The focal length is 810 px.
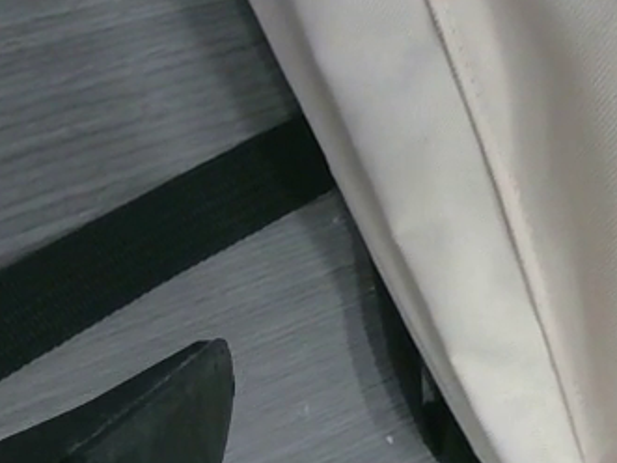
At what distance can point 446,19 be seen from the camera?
19.1 cm

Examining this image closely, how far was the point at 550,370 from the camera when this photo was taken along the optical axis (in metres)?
0.24

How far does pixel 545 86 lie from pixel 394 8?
1.60 inches

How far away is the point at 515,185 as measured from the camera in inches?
8.33

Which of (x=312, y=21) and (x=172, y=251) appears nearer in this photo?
(x=312, y=21)

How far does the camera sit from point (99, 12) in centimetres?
23.3

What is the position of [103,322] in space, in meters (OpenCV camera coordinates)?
(-0.058, 0.026, 0.245)

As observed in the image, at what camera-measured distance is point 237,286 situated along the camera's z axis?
25.3 centimetres

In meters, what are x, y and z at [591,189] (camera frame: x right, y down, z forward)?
(0.071, -0.011, 0.193)

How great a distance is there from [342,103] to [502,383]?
0.10 meters

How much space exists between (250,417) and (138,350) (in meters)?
0.04

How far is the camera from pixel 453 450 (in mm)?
260

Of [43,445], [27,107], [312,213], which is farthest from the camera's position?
[312,213]

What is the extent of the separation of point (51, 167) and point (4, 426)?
7.4 cm

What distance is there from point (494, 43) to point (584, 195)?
4.4 centimetres

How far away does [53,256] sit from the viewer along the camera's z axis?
9.36 inches

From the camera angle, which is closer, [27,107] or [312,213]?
[27,107]

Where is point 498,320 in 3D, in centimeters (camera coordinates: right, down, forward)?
(5.6, 2.6, 23.2)

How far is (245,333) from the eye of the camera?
25.6 cm

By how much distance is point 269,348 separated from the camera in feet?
0.85

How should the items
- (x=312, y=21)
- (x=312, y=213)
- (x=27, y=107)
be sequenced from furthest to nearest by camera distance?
(x=312, y=213) > (x=27, y=107) > (x=312, y=21)

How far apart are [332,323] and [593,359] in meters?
0.08

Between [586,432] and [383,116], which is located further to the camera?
[586,432]
